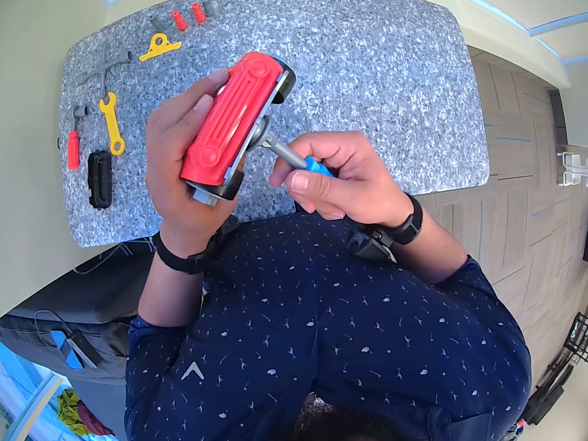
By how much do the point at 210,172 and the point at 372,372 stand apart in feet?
0.64

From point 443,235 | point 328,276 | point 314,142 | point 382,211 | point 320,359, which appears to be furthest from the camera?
point 443,235

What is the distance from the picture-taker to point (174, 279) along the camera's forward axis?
288mm

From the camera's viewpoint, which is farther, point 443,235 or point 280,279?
point 443,235

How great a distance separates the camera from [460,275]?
300 millimetres

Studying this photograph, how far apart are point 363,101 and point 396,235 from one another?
282mm

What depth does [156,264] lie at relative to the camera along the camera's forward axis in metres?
0.29

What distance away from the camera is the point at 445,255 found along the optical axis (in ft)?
1.00

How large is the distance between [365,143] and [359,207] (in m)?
0.06

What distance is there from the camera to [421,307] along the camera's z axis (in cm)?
21.1

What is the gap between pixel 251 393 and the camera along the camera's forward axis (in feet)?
0.54

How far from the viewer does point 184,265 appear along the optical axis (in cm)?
26.0

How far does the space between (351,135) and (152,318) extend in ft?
1.14

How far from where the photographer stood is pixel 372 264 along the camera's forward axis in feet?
0.90

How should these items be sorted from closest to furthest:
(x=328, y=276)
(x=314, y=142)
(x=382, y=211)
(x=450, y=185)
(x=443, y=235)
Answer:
(x=314, y=142) → (x=382, y=211) → (x=328, y=276) → (x=443, y=235) → (x=450, y=185)

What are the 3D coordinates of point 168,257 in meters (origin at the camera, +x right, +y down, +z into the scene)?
(-0.142, 0.042, 0.253)

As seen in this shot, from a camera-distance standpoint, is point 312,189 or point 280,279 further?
point 280,279

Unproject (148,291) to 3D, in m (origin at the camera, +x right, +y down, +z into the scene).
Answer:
(-0.205, 0.100, 0.299)

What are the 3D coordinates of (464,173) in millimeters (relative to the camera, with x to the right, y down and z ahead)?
(392, -107, 468)

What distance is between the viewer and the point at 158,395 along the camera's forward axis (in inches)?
6.94

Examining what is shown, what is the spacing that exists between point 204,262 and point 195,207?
115 millimetres

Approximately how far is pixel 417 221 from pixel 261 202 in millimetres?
260

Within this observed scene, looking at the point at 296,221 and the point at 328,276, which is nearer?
the point at 328,276
